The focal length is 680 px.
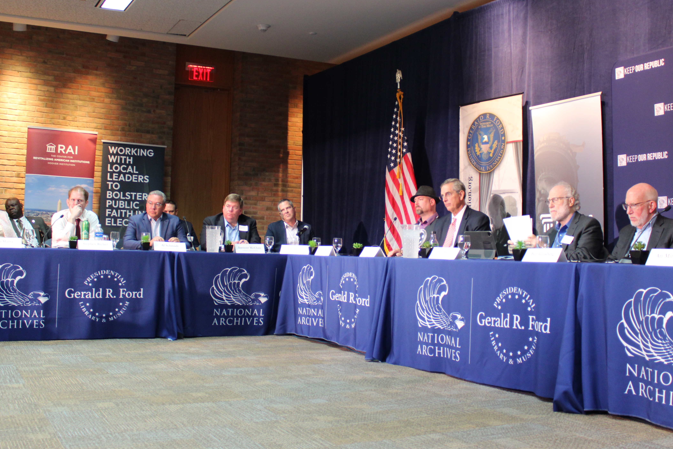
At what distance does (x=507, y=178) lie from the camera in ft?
20.7

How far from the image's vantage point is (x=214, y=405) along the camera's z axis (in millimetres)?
3114

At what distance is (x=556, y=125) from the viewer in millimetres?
5769

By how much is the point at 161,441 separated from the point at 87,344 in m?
2.71

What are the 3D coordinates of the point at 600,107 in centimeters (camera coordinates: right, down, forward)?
(215, -95, 540)

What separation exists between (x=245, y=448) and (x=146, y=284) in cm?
313

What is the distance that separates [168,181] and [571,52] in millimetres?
5648

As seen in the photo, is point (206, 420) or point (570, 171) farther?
point (570, 171)

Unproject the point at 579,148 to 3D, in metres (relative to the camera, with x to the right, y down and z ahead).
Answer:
(2.03, -0.63, 5.55)

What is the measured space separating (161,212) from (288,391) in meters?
3.04

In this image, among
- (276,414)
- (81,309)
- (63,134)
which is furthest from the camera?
(63,134)

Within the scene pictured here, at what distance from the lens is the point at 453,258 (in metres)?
3.96

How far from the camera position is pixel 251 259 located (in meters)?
5.67

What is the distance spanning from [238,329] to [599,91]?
3.56 m

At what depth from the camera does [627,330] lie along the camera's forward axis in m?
2.93

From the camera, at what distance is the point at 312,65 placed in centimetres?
1021

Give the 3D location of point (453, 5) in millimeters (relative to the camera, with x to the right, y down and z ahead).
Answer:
(1285, -2395, 7259)

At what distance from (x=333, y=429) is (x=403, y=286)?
170cm

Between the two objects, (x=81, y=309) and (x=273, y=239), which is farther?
(x=273, y=239)

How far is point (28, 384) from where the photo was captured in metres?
3.49

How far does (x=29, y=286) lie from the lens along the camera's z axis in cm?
498

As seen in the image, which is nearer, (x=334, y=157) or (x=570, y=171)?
(x=570, y=171)

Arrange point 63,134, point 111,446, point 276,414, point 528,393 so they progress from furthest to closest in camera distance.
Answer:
point 63,134, point 528,393, point 276,414, point 111,446
